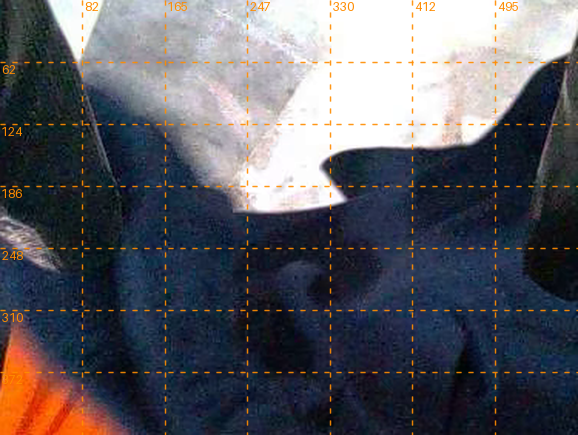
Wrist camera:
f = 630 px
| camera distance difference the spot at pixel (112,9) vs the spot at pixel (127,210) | 79.8 cm |
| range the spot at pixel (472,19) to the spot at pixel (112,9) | 48.4 cm |
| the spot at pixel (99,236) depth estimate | 9.5 cm |
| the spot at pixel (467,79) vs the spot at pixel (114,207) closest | the spot at pixel (114,207) |
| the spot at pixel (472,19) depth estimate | 84.6 cm |
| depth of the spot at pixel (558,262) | 8.4 cm |
